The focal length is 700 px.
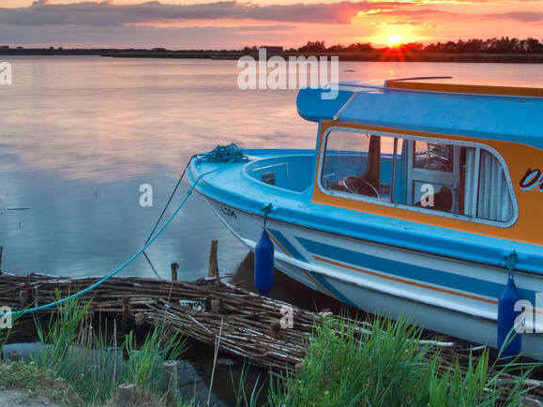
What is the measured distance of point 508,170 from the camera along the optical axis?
7.80 meters

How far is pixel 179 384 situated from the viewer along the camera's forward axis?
8526 millimetres

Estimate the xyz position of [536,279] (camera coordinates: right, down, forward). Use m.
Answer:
(2.79, 0.79, 7.46)

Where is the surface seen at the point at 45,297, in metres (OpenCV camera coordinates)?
(-3.21, 1.31, 10.29)

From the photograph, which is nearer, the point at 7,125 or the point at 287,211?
the point at 287,211

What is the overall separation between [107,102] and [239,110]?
1294cm

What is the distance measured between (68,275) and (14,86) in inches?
2793

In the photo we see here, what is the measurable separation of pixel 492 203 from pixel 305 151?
20.4 feet

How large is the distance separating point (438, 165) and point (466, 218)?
31.4 inches

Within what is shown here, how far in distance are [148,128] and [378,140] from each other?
89.7 ft

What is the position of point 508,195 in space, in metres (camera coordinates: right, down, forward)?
(2.68, -0.10, 7.88)

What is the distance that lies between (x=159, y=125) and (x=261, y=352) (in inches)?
1182

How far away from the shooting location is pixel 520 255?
7488 millimetres

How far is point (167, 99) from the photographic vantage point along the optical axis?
55.6m

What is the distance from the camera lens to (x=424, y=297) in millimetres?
8422

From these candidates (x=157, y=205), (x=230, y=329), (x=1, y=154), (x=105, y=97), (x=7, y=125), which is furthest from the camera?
(x=105, y=97)

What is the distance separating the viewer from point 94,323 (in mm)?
9788

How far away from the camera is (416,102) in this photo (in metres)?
8.74

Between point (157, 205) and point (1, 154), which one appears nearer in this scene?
point (157, 205)

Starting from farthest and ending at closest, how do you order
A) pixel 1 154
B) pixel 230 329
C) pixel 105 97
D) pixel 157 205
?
1. pixel 105 97
2. pixel 1 154
3. pixel 157 205
4. pixel 230 329

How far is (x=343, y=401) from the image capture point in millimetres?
5378

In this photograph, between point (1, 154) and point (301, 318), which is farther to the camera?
point (1, 154)

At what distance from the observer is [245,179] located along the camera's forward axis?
11.7 m
